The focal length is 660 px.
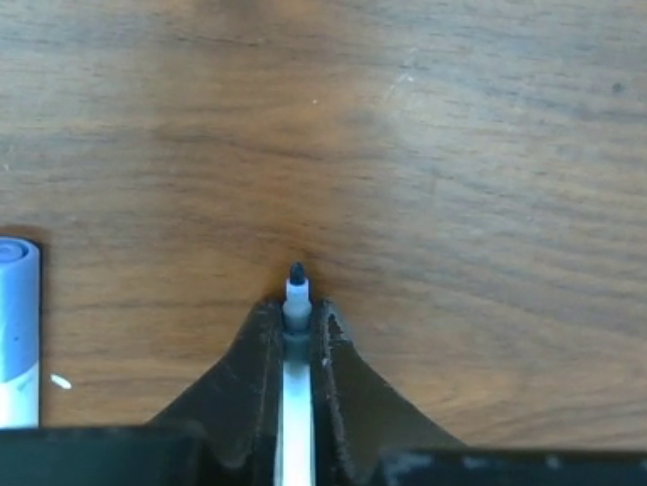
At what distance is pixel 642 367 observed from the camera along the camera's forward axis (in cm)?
17.1

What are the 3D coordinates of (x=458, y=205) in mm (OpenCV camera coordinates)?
(29, -8, 143)

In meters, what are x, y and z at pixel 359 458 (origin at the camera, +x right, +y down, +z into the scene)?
(0.004, 0.023, 0.071)

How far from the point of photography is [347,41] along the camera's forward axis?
0.123 meters

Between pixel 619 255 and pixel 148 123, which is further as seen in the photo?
pixel 619 255

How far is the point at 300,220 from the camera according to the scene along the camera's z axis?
14.1cm

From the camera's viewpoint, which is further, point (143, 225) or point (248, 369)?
point (143, 225)

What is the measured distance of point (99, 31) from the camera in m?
0.118

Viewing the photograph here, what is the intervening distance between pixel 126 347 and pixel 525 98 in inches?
4.08

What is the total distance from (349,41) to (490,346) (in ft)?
0.271

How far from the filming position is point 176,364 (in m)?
0.157

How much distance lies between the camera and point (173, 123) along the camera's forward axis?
12.8cm

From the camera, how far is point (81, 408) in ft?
0.529

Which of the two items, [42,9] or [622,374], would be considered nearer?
[42,9]

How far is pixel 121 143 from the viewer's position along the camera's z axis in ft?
0.423

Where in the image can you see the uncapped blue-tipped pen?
(292, 468)

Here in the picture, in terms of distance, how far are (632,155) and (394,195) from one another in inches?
2.01

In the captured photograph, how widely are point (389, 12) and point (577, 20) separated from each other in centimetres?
3.6
